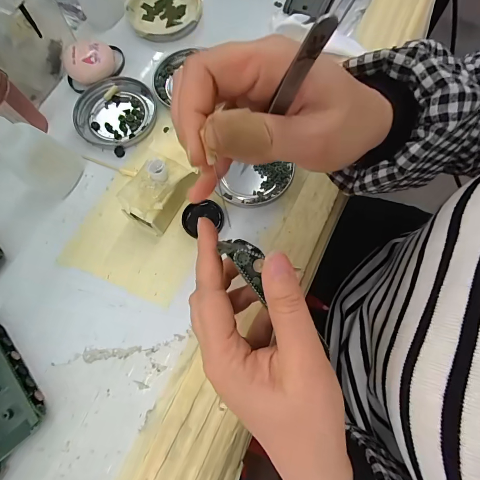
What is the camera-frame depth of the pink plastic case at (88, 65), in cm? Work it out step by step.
Opposite edges: (62, 62), (115, 62)
Physical span parallel to the image plane ≈ 5.4 cm
Span in the image = 115 − 62 = 53 px
Focal length ≈ 310 px
Depth = focal length × physical span / span in the image = 310 × 5.4 / 53 = 31.6 cm
